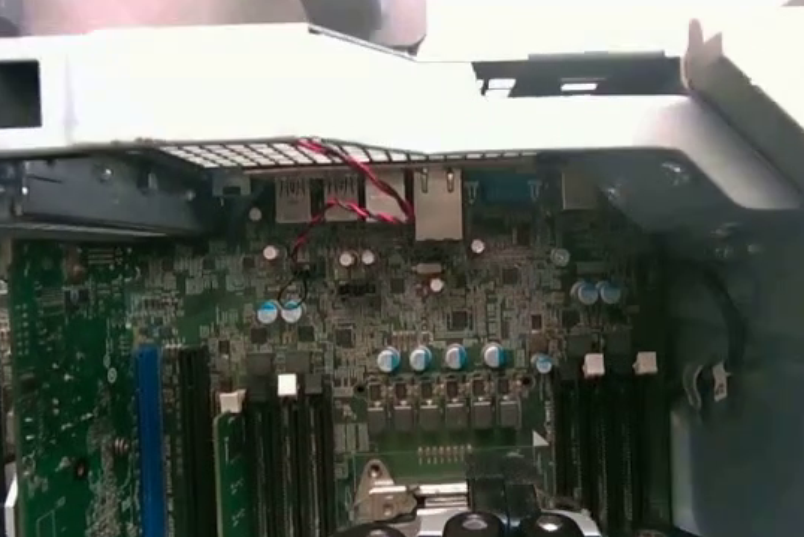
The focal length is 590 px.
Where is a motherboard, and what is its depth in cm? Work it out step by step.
Location: (223, 394)
Opposite edges: (12, 407), (660, 350)
Span in the image = sqrt((660 - 12)^2 + (407 - 350)^2) = 651 px
Real span ≈ 22.0 cm
Distance from the camera = focal length * real span / span in the image = 590 * 22.0 / 651 = 19.9 cm
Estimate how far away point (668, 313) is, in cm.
24.2
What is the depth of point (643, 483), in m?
0.241
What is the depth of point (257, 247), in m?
0.236
